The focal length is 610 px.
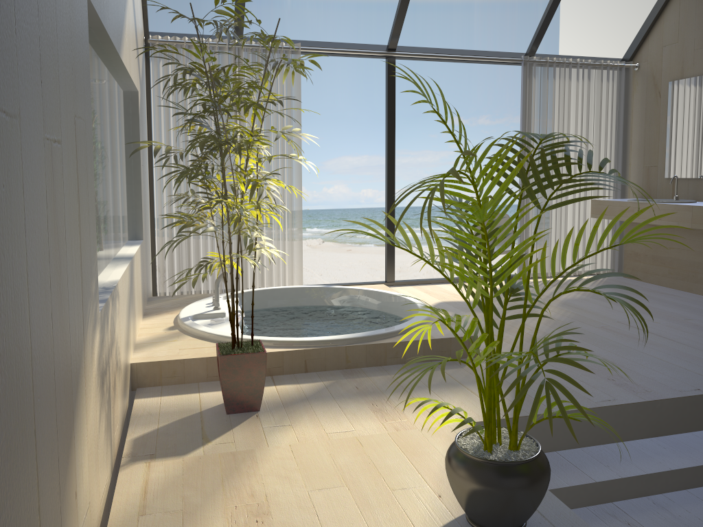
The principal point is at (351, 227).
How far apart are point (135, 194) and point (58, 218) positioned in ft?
9.18

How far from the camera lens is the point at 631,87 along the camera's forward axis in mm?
5898

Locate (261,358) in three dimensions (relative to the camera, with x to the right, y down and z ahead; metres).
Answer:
(-0.38, 0.56, 2.58)

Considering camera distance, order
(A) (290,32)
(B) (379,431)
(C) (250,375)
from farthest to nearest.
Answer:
(A) (290,32) → (C) (250,375) → (B) (379,431)

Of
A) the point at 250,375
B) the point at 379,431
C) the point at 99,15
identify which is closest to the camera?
the point at 99,15

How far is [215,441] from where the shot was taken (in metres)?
2.33

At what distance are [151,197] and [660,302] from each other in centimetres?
415

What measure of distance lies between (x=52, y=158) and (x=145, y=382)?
6.26 ft

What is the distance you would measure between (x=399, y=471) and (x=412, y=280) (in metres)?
3.60

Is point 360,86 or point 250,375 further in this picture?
point 360,86

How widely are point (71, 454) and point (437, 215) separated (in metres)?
15.0

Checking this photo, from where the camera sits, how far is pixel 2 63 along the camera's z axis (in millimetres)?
930

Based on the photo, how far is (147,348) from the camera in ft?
10.3

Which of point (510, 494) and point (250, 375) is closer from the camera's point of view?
point (510, 494)

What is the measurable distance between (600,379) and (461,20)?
14099 millimetres

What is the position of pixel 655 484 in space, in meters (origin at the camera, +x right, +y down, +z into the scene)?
(1.21, 1.03, 2.43)

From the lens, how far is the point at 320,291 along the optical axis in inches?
184

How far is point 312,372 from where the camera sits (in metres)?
3.13

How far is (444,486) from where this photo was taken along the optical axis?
78.1 inches

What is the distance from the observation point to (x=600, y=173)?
175 cm

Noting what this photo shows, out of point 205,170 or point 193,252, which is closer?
point 205,170

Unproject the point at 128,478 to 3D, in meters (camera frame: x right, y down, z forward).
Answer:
(-0.75, 0.85, 2.04)

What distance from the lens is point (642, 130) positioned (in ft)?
19.3
